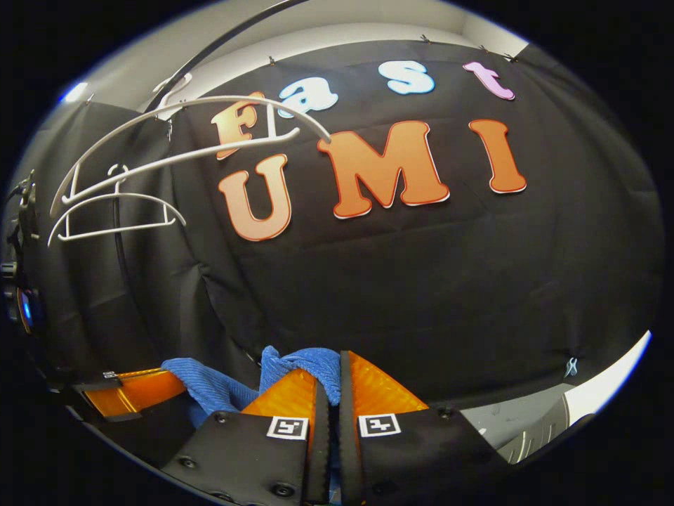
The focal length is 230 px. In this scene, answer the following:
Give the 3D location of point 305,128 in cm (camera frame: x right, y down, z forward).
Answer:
(-10.5, -48.8, 66.2)

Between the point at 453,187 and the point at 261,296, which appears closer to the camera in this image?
the point at 453,187

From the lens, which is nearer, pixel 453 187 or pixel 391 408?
pixel 391 408

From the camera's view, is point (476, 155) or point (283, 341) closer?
point (476, 155)

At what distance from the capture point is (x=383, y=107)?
0.604 metres

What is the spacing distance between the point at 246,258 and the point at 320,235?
311 mm

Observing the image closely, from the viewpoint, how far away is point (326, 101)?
645mm

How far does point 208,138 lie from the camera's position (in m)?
0.733

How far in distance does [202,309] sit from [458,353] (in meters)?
1.033

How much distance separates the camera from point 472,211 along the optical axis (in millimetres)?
598

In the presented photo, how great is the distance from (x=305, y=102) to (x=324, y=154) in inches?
11.36

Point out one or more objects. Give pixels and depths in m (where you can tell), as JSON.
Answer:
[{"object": "blue garment", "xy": [299, 362], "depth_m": 0.110}, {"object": "pale floor strip", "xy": [601, 390]}]

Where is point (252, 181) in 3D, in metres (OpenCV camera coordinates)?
(-0.297, -0.289, 0.724)

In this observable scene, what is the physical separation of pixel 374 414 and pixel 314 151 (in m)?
0.755

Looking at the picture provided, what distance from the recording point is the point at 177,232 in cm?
75.2

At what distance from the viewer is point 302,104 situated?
26.17 inches

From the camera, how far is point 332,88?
632 mm

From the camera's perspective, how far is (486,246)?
60.7 centimetres
